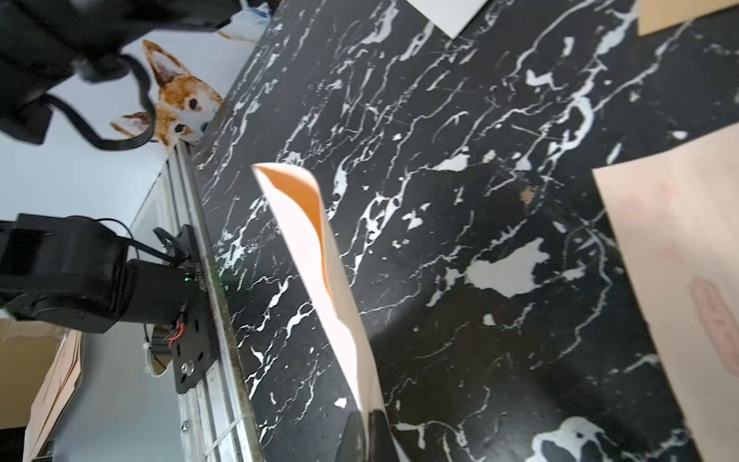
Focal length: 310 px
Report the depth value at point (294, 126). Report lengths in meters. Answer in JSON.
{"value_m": 0.329}
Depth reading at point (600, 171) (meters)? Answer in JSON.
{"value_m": 0.150}
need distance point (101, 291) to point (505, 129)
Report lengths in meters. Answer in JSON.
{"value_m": 0.335}
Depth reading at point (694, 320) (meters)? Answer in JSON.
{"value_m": 0.116}
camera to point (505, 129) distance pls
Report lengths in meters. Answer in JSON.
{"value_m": 0.186}
